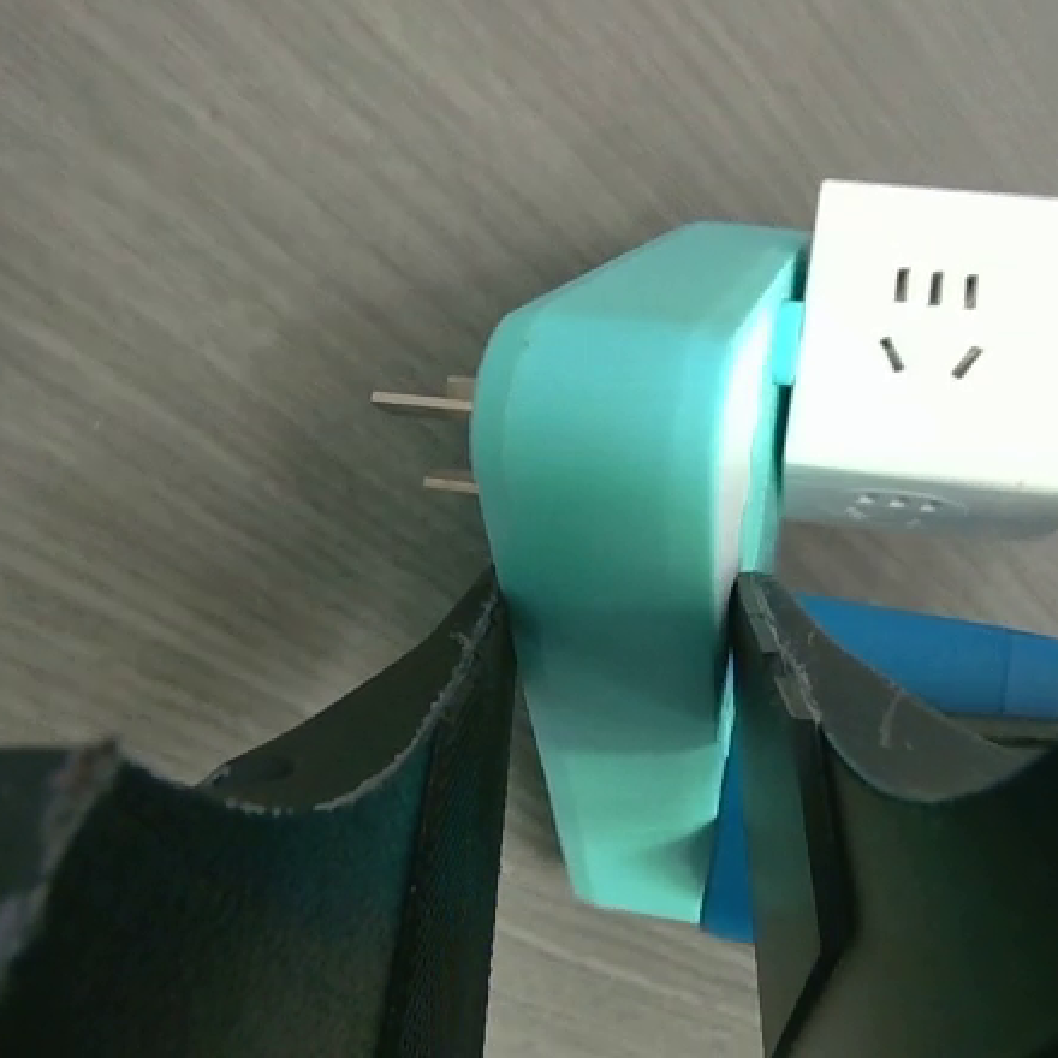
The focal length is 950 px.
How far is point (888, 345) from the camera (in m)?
0.178
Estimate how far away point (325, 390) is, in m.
0.179
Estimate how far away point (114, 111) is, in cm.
15.9
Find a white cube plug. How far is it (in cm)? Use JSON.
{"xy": [965, 313], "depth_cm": 17.7}
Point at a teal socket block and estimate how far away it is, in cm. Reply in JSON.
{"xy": [628, 390], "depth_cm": 11.9}
